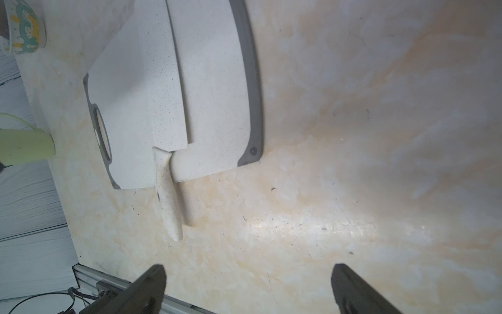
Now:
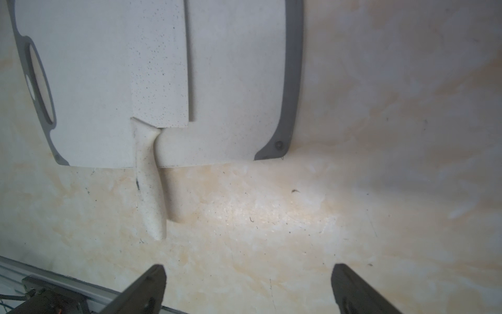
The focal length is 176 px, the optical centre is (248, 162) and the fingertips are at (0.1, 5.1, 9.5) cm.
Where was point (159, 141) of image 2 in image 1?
[173, 162]
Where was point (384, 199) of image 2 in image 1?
[349, 187]
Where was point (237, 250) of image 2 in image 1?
[238, 247]
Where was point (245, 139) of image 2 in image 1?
[229, 150]
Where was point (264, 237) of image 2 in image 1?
[257, 233]
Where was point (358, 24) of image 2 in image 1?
[296, 46]
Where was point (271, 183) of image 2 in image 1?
[254, 184]
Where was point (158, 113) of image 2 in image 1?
[168, 141]
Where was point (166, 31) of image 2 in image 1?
[168, 82]
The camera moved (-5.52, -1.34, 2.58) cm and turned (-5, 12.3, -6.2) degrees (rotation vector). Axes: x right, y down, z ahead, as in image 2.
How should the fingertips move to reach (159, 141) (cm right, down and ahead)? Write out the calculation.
Match in image 1: (173, 162)
Lens distortion: small
With the camera's turn undone = (173, 162) rotated by (5, -12.3, 6.2) degrees = (124, 134)
Disparity in x = 124 - 159 = -35 px
Pixels from centre = 124 - 248 = -124 px
Depth = (focal length × move right - pixels from centre × move ahead) / disparity = (176 × (-5.52) - (-124) × 2.58) / (-35) = (-971.52 - (-319.92)) / (-35) = -651.6 / (-35) = 18.6 cm
Right of the camera = (x - centre x) × depth / focal length = (159 - 248) × 18.6 / 176 = -9.4 cm
Down from the camera = (y - centre y) × depth / focal length = (141 - 162) × 18.6 / 176 = -2.2 cm
From the fingertips = (right, down, depth) - fingertips = (-9.4, -2.2, 18.6) - (0.1, 5.1, 9.5) = (-9.5, -7.3, 9.1) cm
If I closed now, would that point be between the fingertips? no
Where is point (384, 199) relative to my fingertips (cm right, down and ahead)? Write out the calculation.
Match in image 1: (349, 187)
Lens distortion: small
With the camera's turn undone = (349, 187) rotated by (5, -12.3, 6.2) degrees = (301, 178)
Disparity in x = 301 - 384 = -83 px
Pixels from centre = 301 - 248 = 53 px
Depth = (focal length × move right - pixels from centre × move ahead) / disparity = (176 × (-5.52) - 53 × 2.58) / (-83) = (-971.52 - 136.74) / (-83) = -1108.26 / (-83) = 13.4 cm
Right of the camera ≈ 10.4 cm
Down from the camera ≈ 2.6 cm
From the fingertips = (right, down, depth) - fingertips = (10.4, 2.6, 13.4) - (0.1, 5.1, 9.5) = (10.3, -2.5, 3.9) cm
If I closed now, would that point be between the fingertips? no
